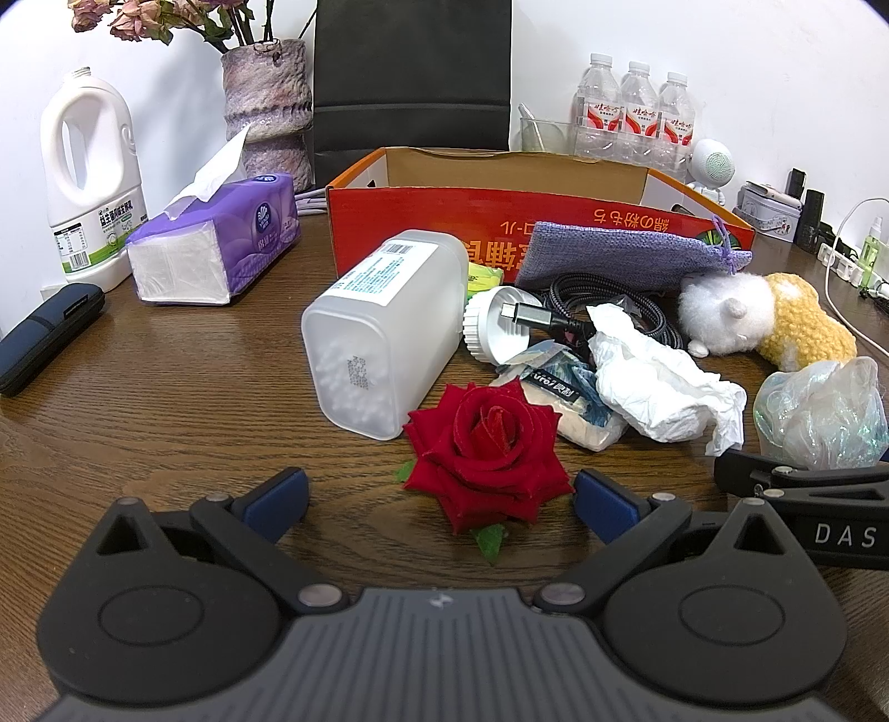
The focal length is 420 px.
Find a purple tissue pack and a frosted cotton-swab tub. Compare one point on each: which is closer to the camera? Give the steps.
Purple tissue pack: pixel (217, 245), depth ≈ 24.6 cm
Frosted cotton-swab tub: pixel (384, 328), depth ≈ 14.7 cm
Depths: 14.7 < 24.6
Answer: frosted cotton-swab tub
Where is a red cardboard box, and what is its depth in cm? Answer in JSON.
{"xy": [500, 222], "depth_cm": 26.6}
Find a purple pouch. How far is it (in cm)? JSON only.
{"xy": [617, 256], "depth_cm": 22.2}
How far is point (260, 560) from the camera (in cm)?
6.7
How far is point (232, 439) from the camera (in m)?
0.178
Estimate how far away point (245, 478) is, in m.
0.161
